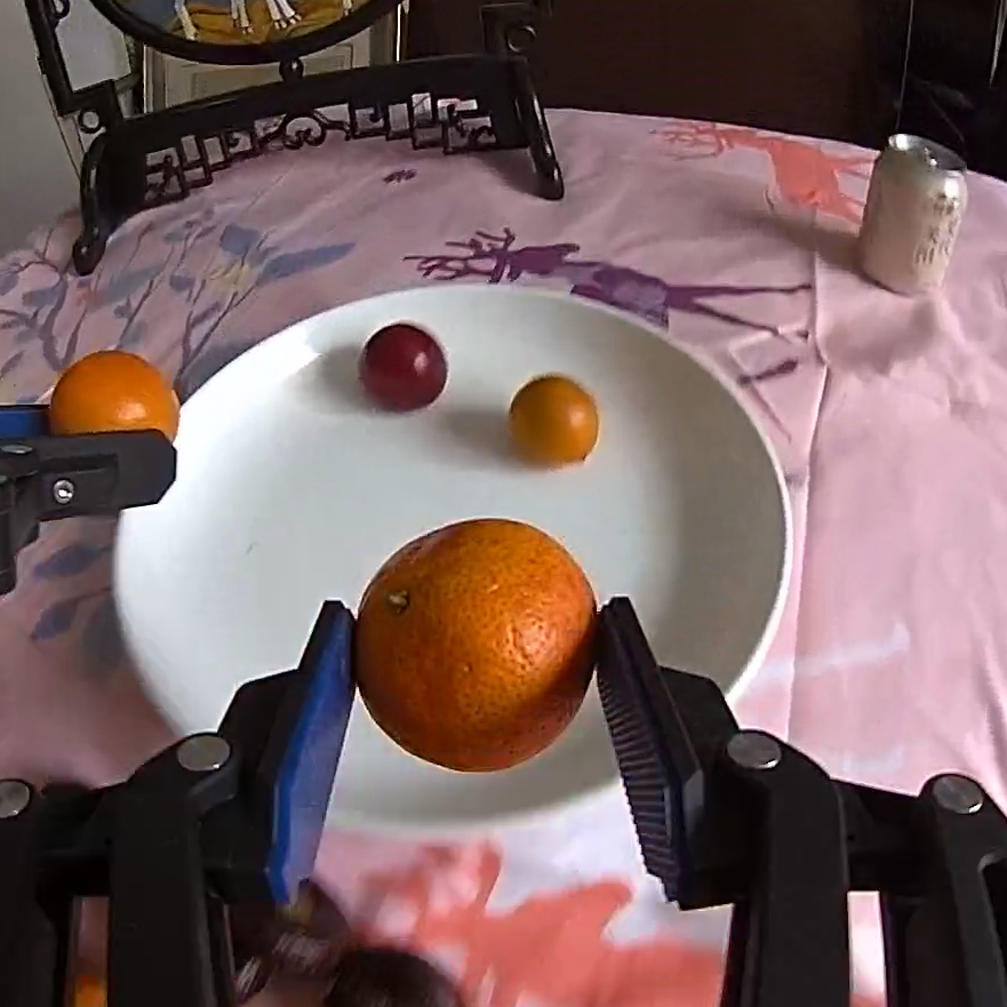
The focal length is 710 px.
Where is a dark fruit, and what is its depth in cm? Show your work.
Pixel: (399, 368)
Edges: (359, 367), (446, 367)
Size in pixels = 446 − 359 = 87 px
Physical size ≈ 3.9 cm
Depth = focal length × physical size ÷ size in pixels = 710 × 3.9 ÷ 87 = 31.8 cm
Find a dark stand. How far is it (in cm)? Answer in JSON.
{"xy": [456, 104], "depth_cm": 52.0}
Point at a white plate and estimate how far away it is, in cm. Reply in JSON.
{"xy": [297, 486], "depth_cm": 29.7}
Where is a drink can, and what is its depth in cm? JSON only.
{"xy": [920, 182], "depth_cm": 33.5}
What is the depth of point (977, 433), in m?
0.287
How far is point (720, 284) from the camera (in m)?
0.391
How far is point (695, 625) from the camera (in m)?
0.229
